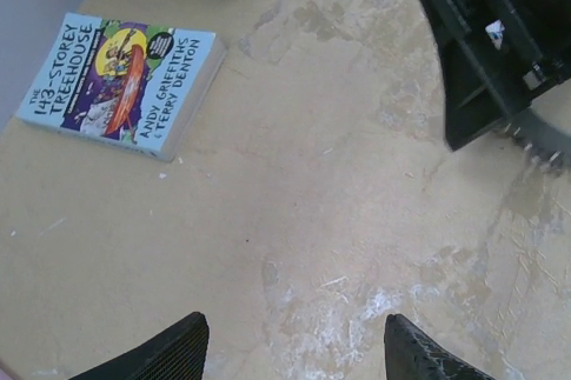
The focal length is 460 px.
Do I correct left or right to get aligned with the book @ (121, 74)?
Left, judging by the image.
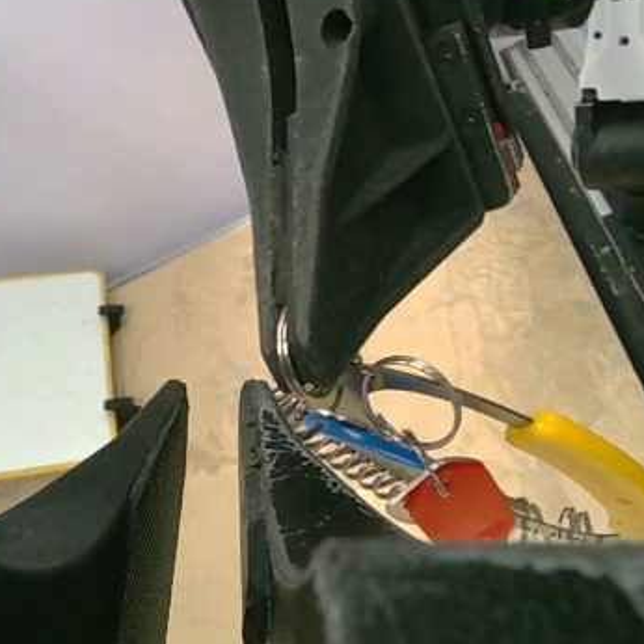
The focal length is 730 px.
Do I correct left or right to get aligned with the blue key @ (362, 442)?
Right, judging by the image.
